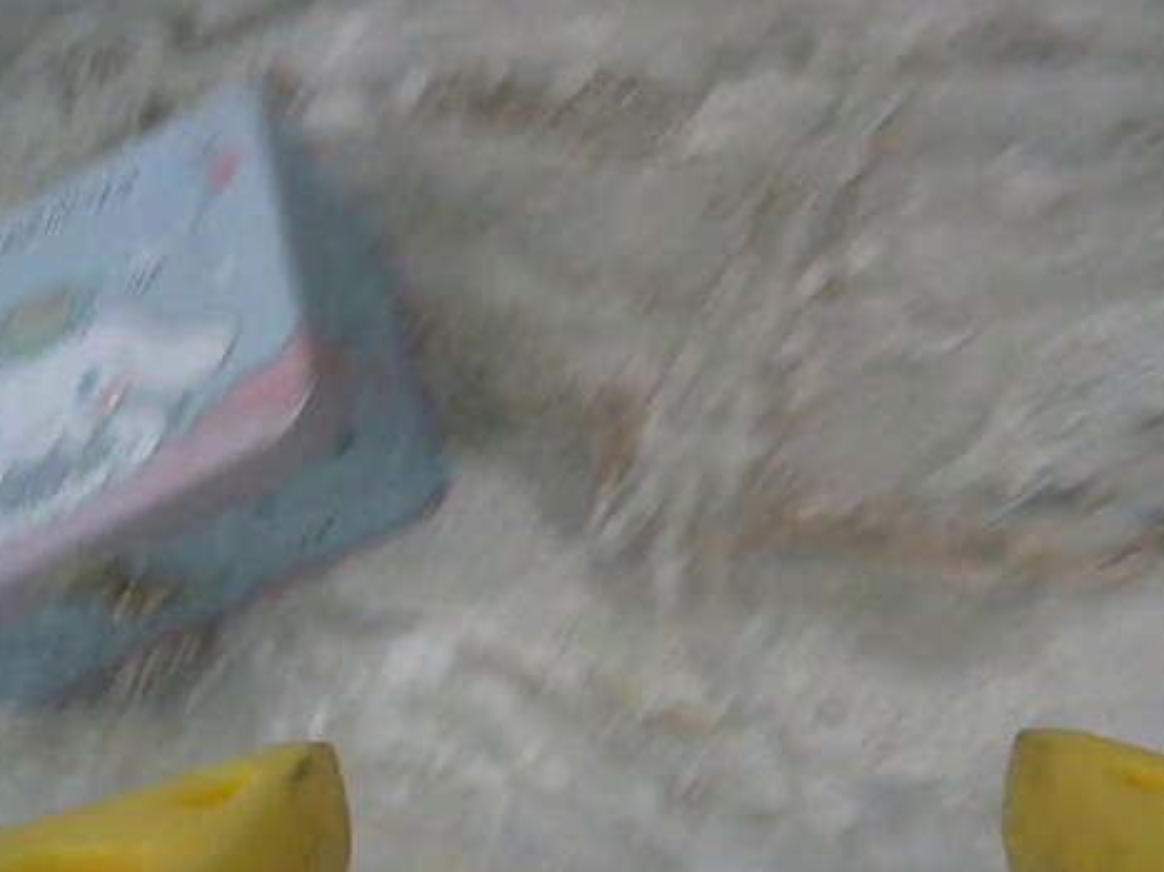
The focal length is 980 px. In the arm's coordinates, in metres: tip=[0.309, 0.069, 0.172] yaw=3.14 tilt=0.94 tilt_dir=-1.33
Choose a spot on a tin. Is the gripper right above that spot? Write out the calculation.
Tin: at (143, 401)
Going straight down, the gripper lands at: (886, 846)
Gap right in the picture ≈ -0.172 m
Gap up in the picture ≈ 0.111 m
Picture right, in the arm's axes = (cos(yaw), sin(yaw)) = (cos(3.14), sin(3.14)) = (-1.000, 0.002)
Picture up, in the arm's axes = (-sin(yaw), cos(yaw)) = (-0.002, -1.000)
Move = gap right · picture right + gap up · picture up = -0.172 · (-1.000, 0.002) + 0.111 · (-0.002, -1.000) = (0.172, -0.111) m
Target = tip + move = (0.309, 0.069) + (0.172, -0.111) = (0.481, -0.042) m
Distance to move = √(0.172² + (-0.111)²) = 0.205 m
Lined up (within 0.02 m)? 0.205 ≥ 0.02, so no
